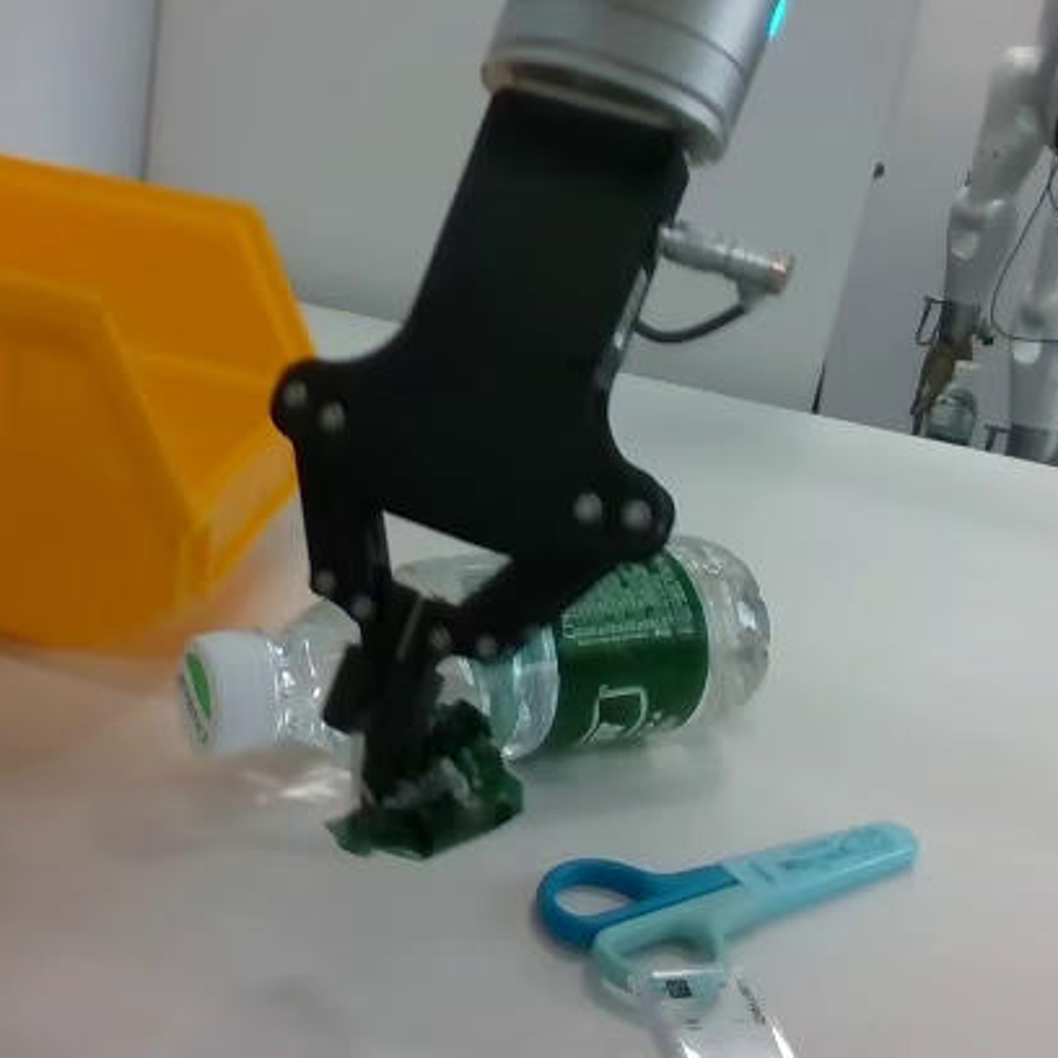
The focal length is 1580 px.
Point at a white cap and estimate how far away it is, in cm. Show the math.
Pixel: (229, 670)
Edge pixels: (224, 634), (231, 755)
Span in the image = sqrt((231 - 224)^2 + (755 - 634)^2) = 121 px
Actual span ≈ 3.2 cm
Distance from the camera = focal length * actual span / span in the image = 1580 * 3.2 / 121 = 41.8 cm
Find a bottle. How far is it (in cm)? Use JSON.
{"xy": [659, 649], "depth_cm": 45.5}
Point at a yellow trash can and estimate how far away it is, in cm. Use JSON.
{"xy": [102, 330], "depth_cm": 43.7}
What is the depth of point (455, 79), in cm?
85.7
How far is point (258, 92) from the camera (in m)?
0.89
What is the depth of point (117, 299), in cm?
56.7
